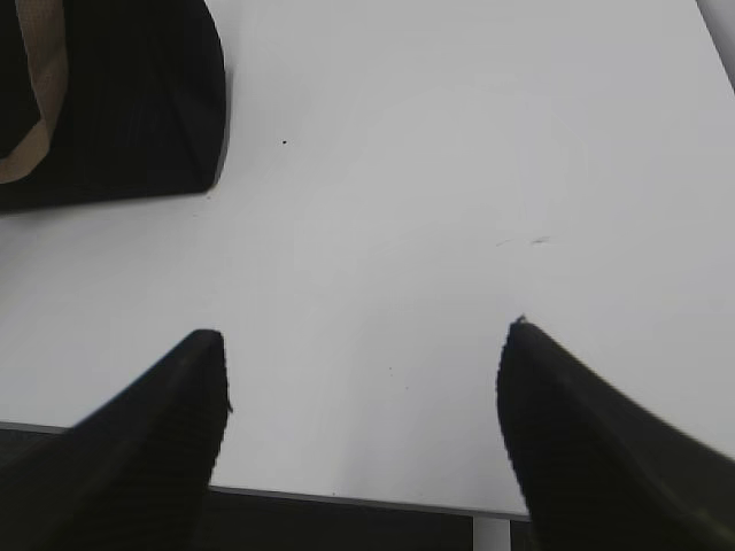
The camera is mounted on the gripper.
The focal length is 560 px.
depth of the surface at [409, 91] - 0.499 metres
the surface at [122, 157] observed depth - 0.410 metres
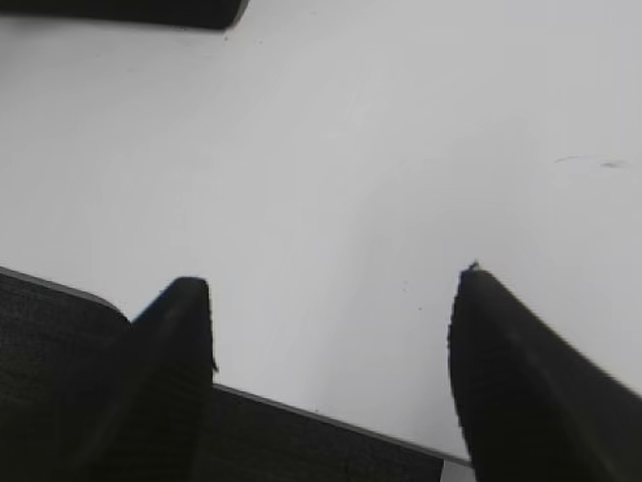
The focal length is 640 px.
depth of the surface at [176, 61] - 0.406 metres
the surface at [529, 176] observed depth - 0.377 metres
